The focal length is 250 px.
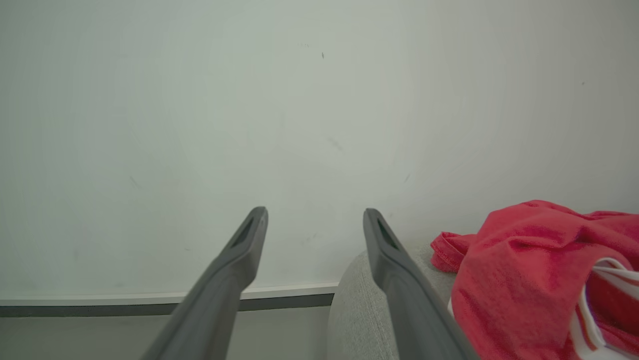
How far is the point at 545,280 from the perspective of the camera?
0.428ft

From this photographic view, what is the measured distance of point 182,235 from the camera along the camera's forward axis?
56.7 centimetres

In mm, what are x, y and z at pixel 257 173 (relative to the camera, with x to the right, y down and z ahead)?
(-128, -58, 520)

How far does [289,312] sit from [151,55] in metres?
0.644

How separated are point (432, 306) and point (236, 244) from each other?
0.213 ft

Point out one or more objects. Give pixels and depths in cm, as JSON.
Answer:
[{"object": "seat", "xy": [359, 310], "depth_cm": 26.0}]

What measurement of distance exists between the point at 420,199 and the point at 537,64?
35.0 centimetres

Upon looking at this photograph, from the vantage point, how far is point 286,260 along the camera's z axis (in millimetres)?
611

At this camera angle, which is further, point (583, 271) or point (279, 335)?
point (279, 335)

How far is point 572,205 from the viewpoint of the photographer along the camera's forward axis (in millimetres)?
580

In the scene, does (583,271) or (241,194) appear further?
(241,194)

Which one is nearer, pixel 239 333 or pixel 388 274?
pixel 388 274

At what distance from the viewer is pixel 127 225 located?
1.806 ft

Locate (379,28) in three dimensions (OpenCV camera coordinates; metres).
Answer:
(0.113, -0.309, 0.428)

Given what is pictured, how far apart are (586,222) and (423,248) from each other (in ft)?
0.543

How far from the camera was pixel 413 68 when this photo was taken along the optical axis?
0.455m

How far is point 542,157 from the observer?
0.529 metres

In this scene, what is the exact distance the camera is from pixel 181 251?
58.4cm
